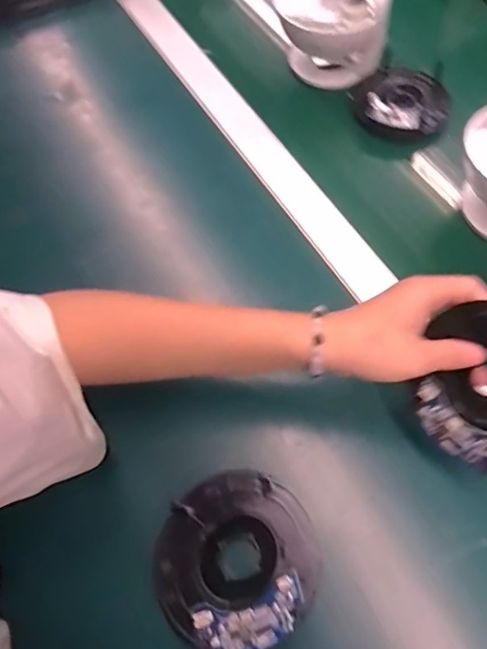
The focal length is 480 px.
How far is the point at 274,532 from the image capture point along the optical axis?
1.047ft

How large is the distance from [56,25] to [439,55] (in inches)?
21.70

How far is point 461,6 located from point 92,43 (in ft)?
1.70

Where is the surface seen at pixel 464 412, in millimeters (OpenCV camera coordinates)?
(143, 56, 292)

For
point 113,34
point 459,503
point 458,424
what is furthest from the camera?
point 113,34

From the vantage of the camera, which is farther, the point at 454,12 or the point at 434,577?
the point at 454,12

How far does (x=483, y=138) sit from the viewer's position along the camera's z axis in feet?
1.26

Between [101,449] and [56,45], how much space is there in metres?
0.53

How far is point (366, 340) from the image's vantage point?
0.27 meters

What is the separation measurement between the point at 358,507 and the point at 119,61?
585 millimetres

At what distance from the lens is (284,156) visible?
75.0 centimetres

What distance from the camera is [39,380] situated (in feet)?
0.91

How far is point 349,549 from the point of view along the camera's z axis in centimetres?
33.5

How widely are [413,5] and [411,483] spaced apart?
776mm

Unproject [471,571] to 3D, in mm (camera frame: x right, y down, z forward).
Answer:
(152, 163, 305)

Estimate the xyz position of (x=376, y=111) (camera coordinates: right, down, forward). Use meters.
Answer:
(0.140, -0.220, 0.473)

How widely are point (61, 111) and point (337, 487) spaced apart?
19.53 inches

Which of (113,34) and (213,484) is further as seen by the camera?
(113,34)

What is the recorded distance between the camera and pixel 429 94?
1.576 feet

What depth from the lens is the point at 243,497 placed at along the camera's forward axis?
32.8cm

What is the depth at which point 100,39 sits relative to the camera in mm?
634

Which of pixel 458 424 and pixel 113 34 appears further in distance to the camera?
pixel 113 34

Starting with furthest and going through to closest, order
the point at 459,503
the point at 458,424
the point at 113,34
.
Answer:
the point at 113,34 > the point at 459,503 > the point at 458,424
